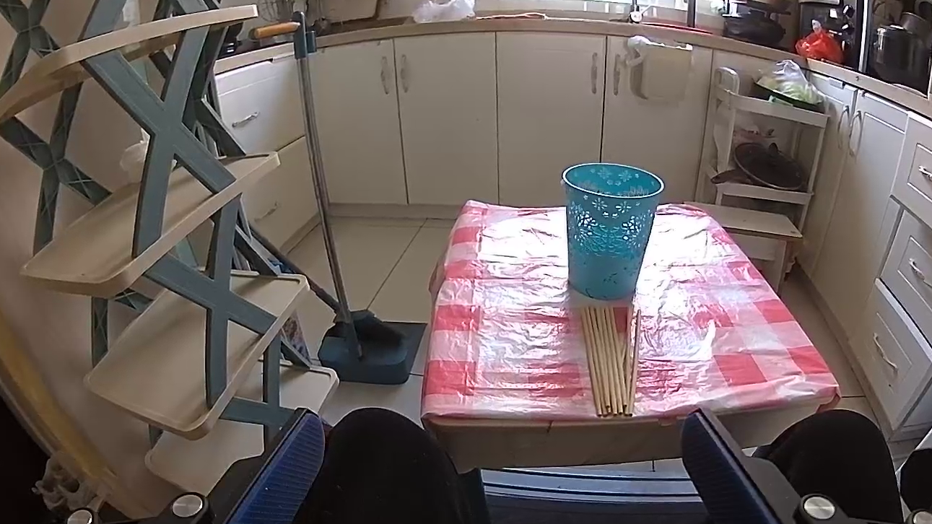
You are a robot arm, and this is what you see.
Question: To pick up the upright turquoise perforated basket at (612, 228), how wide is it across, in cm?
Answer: 11.1 cm

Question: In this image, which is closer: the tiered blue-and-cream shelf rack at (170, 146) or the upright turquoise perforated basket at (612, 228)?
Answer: The tiered blue-and-cream shelf rack

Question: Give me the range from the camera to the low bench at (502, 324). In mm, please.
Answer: 563 mm

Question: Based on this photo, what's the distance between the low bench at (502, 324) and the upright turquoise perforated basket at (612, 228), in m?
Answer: 0.184 m

